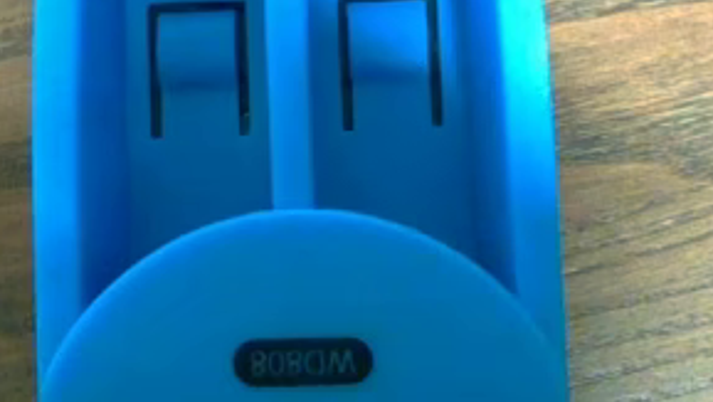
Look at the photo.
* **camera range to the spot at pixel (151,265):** 3.0 in
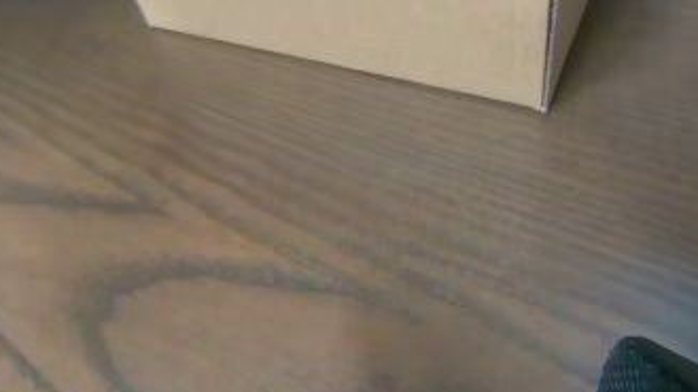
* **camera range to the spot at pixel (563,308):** 8.8 in
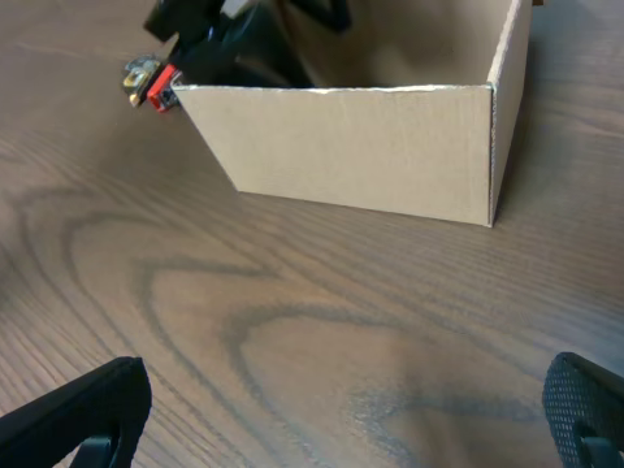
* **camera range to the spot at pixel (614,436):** 2.6 in
